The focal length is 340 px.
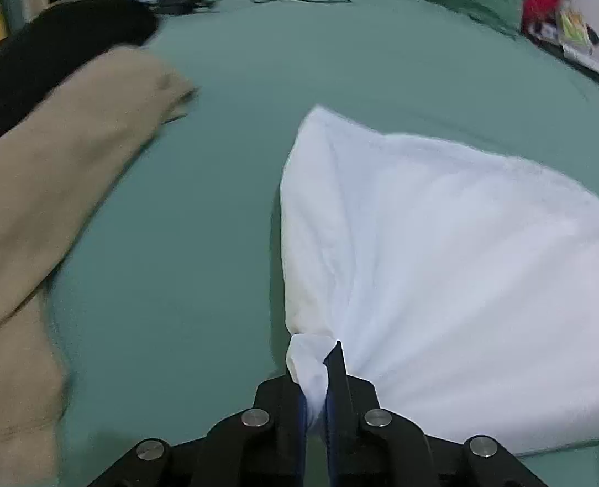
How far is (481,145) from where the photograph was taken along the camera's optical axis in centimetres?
27.2

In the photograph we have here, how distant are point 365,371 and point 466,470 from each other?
0.230 ft

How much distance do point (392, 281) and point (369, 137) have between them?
118 millimetres

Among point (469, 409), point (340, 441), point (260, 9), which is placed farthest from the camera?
point (260, 9)

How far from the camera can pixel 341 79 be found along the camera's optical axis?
30.6 cm

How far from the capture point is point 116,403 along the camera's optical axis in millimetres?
120

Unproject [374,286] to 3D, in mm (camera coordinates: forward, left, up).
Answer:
(145, -32, -18)

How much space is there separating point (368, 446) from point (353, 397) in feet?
0.06

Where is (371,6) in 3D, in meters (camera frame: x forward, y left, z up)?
(0.574, -0.142, 0.494)

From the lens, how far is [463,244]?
16.5 centimetres

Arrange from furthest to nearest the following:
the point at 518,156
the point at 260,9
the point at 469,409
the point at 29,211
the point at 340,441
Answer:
1. the point at 260,9
2. the point at 518,156
3. the point at 29,211
4. the point at 469,409
5. the point at 340,441

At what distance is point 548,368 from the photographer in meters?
0.13

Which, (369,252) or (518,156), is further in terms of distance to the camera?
(518,156)

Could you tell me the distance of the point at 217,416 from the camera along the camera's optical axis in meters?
0.12

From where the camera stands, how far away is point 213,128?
9.06 inches

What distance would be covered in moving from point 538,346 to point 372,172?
13.2 centimetres

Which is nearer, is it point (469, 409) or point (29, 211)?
point (469, 409)

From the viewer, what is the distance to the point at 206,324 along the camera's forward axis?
0.482 feet

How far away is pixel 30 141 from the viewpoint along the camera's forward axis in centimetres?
13.8

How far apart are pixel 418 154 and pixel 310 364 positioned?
0.17m

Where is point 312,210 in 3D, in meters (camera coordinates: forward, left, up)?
(0.155, -0.006, 0.015)

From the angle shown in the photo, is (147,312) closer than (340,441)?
No

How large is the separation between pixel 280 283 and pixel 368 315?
0.158ft
